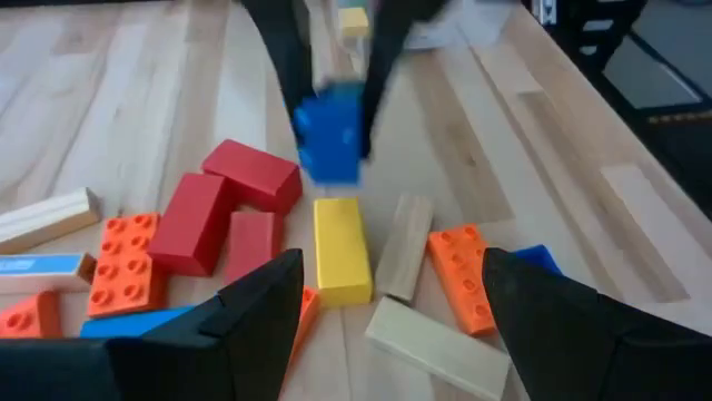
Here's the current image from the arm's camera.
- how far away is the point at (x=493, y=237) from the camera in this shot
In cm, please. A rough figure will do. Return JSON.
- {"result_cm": 25}
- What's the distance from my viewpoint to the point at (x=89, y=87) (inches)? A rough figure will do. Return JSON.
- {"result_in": 13}
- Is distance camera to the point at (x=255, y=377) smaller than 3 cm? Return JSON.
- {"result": false}
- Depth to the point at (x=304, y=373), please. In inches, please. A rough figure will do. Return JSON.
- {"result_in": 8}
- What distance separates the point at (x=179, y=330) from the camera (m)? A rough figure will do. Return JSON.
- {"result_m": 0.06}
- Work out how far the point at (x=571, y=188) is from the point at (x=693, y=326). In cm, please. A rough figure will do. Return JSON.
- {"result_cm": 11}
